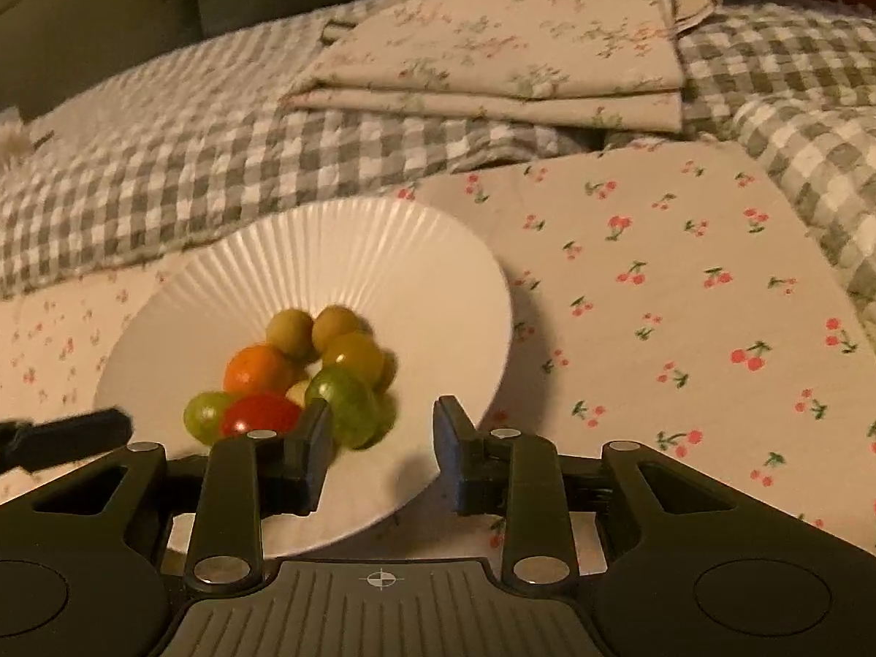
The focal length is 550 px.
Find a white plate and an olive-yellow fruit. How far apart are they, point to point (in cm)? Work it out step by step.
White plate: pixel (408, 267), depth ≈ 28.1 cm
Olive-yellow fruit: pixel (335, 320), depth ≈ 26.9 cm
Difference across the image ≈ 4.5 cm
Depth difference = 28.1 - 26.9 = 1.2 cm
Distance = sqrt(difference across the image^2 + depth difference^2) = sqrt(4.5^2 + 1.2^2) = 4.7 cm
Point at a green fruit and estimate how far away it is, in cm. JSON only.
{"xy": [205, 408], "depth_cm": 23.5}
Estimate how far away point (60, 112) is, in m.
0.804
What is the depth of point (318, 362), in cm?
27.9
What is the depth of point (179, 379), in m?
0.277
